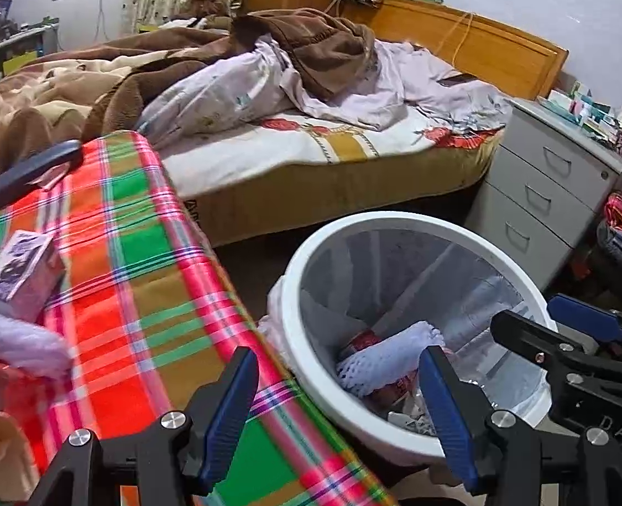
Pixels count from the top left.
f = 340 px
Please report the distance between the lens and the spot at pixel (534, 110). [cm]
77.6 centimeters

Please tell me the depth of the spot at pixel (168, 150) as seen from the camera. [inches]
24.0 inches

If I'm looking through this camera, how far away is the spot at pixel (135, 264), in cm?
24.8 centimeters

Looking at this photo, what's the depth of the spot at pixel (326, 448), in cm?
16.8 centimeters

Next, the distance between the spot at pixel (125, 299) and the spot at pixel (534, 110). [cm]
106.1 centimeters

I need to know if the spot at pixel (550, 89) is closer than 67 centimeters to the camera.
no

